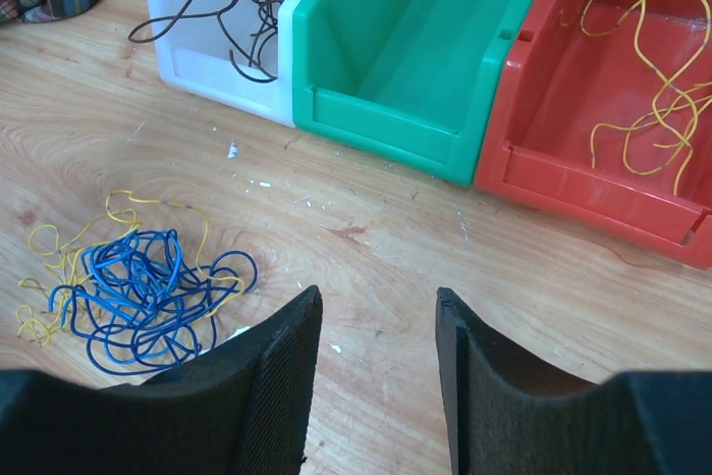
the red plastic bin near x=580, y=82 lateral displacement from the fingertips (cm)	right: 12
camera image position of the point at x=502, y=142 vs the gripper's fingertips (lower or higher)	higher
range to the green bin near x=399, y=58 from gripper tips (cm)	22
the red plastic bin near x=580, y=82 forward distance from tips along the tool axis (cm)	18
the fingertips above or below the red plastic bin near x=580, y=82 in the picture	below
